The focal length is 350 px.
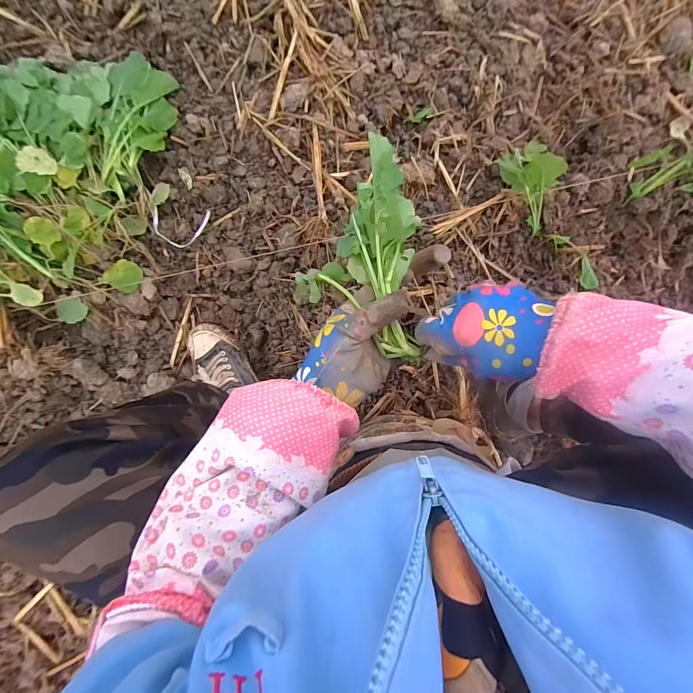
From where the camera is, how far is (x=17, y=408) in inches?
22.31

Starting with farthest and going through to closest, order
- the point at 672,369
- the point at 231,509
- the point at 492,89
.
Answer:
the point at 492,89, the point at 231,509, the point at 672,369

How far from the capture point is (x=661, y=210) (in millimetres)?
581

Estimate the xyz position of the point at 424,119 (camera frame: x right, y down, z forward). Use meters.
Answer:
(0.124, -0.364, 0.569)

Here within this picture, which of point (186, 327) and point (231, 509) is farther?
point (186, 327)

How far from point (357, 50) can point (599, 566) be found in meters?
0.683

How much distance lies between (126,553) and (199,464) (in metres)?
0.080

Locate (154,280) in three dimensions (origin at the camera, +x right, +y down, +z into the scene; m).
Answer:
(-0.328, -0.112, 0.605)

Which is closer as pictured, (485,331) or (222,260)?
(485,331)

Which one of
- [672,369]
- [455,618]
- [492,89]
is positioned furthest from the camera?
[492,89]

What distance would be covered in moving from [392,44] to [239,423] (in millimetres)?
630

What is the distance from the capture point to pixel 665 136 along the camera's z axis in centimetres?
57.4

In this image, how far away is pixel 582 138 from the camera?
591 mm

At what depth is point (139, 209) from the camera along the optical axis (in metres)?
0.586

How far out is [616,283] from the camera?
0.603 meters

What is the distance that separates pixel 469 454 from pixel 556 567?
1.038 feet

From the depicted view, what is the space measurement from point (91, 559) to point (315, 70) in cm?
64.9

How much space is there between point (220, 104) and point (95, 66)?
0.777 feet

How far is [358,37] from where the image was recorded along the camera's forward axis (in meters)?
0.553

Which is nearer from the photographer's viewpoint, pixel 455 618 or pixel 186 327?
pixel 455 618

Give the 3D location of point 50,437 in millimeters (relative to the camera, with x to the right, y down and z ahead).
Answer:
(-224, 69, 268)

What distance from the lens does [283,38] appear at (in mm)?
548

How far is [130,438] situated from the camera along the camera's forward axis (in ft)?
0.955
